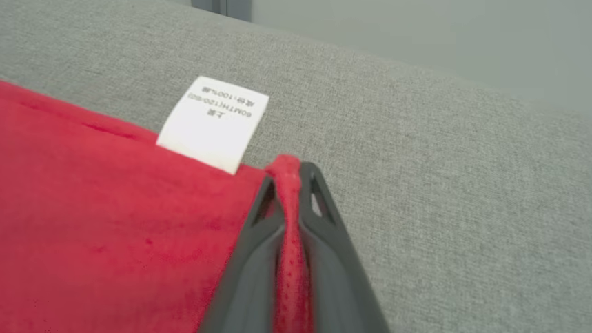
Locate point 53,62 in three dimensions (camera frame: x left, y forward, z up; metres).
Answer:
(0.145, 0.190, 0.062)

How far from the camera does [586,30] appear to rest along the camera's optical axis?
464 mm

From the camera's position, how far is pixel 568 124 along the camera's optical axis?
0.25 m

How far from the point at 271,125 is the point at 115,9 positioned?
0.533 feet

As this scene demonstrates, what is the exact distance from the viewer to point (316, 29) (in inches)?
21.71

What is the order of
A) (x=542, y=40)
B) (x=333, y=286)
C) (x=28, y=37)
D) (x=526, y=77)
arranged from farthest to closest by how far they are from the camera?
(x=526, y=77) → (x=542, y=40) → (x=28, y=37) → (x=333, y=286)

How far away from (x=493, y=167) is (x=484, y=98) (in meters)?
0.07

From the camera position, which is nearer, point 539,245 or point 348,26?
point 539,245

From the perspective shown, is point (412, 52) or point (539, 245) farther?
point (412, 52)

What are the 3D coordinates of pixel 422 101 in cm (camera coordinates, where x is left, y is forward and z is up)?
(-8.6, 23.3, 4.5)

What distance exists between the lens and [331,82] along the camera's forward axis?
227 mm

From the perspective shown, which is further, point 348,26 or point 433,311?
point 348,26

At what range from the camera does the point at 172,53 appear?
0.22 metres

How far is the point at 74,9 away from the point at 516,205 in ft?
1.03

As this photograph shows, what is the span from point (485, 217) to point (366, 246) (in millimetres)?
71

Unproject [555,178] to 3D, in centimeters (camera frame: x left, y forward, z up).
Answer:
(-15.6, 20.9, -0.7)

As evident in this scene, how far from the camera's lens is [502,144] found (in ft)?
0.72

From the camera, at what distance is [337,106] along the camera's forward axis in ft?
0.69

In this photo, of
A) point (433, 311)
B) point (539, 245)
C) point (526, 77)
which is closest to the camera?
point (433, 311)

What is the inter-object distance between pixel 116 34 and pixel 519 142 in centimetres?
27.5

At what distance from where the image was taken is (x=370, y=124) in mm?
206

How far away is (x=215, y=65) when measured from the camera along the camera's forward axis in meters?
0.21

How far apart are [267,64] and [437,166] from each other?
0.12 meters
